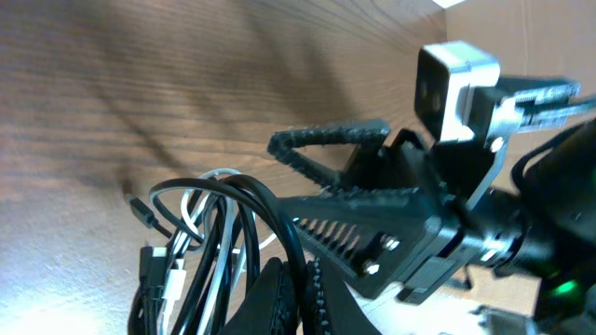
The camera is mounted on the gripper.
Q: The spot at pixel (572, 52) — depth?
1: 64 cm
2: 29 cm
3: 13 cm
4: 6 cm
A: 1
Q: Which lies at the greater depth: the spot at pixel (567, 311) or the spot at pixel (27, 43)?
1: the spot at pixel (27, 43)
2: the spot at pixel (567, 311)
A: 1
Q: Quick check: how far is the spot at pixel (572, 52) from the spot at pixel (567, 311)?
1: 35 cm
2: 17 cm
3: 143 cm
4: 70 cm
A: 4
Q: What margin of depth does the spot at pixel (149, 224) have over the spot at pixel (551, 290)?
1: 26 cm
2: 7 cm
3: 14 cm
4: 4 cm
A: 2
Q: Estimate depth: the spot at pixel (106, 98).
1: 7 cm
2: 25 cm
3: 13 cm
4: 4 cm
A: 2
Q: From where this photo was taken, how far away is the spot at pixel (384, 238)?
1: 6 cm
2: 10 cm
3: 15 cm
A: 3
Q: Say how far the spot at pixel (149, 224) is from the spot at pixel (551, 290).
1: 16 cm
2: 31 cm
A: 2
